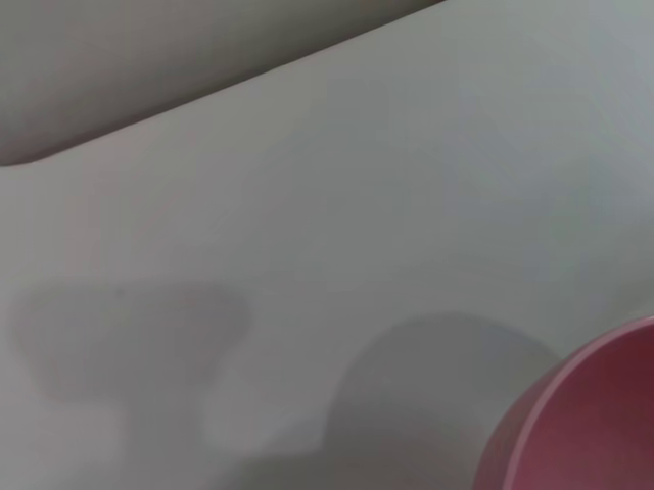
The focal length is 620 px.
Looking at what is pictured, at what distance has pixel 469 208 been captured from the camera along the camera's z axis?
0.349 metres

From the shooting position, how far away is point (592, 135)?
39.1 cm

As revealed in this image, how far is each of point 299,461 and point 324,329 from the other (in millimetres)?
62

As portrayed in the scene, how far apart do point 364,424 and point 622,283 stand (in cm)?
16.7

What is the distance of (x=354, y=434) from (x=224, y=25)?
23.6cm

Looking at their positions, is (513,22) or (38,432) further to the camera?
(513,22)

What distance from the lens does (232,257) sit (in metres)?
0.312

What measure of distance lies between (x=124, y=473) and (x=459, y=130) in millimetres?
261

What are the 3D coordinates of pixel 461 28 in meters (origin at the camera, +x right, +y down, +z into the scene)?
(0.095, -0.148, 0.422)

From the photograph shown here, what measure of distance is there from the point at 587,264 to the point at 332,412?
16.6cm

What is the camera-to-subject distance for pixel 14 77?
0.991ft

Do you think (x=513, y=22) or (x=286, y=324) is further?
(x=513, y=22)

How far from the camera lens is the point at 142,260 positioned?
11.94 inches

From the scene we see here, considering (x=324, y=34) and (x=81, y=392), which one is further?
(x=324, y=34)

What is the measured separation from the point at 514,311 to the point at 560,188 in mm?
91

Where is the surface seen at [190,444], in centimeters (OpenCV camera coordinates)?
(-5.5, 8.4, 26.6)

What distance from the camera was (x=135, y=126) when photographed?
343 millimetres

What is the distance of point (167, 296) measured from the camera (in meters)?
0.297

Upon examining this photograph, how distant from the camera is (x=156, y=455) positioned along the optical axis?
26.2 cm

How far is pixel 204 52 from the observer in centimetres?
36.6

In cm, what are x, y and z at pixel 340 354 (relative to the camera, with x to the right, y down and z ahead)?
(1.0, 5.1, 29.6)
